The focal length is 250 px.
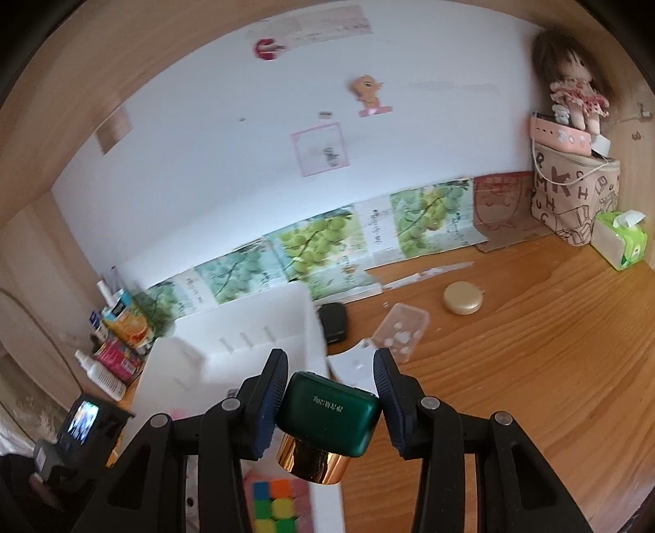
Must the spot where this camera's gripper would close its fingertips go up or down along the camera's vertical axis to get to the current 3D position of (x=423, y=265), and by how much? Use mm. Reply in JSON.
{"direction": "up", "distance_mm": 76}

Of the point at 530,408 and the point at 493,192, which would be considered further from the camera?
the point at 493,192

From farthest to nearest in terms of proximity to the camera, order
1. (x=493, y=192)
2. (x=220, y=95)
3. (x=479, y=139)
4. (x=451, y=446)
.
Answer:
1. (x=493, y=192)
2. (x=479, y=139)
3. (x=220, y=95)
4. (x=451, y=446)

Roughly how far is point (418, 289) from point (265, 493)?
318 mm

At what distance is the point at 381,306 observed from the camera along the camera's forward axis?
1.153 ft

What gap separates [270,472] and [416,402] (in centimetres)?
22.2

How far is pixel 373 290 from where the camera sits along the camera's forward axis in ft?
1.237

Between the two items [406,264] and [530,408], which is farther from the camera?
[406,264]

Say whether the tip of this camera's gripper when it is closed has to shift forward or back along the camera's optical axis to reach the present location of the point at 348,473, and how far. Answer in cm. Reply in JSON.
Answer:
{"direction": "forward", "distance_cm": 6.6}

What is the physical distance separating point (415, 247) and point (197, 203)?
380 millimetres

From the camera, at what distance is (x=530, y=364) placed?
0.209 metres

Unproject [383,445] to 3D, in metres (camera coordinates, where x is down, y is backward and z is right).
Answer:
(0.151, -0.209, 0.051)

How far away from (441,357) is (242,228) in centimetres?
35.0

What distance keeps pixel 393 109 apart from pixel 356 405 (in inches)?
14.93

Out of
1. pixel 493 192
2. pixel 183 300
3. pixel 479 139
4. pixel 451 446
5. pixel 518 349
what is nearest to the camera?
pixel 451 446

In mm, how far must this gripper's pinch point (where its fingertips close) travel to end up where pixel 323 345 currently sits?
173

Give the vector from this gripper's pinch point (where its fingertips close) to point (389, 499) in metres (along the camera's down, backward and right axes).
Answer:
(0.152, -0.035, 0.051)

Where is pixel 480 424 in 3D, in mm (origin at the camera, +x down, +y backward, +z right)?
(45, -65, 50)

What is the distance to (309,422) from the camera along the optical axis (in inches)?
3.17

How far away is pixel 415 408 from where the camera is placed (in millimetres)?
71

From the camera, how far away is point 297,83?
0.858 ft

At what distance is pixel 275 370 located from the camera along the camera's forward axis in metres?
0.092

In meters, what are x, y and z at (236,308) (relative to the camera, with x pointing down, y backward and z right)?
(0.025, -0.316, -0.125)

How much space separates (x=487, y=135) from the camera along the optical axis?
31.2cm

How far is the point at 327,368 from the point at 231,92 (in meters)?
0.395

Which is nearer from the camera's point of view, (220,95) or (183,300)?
(220,95)

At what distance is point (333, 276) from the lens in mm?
433
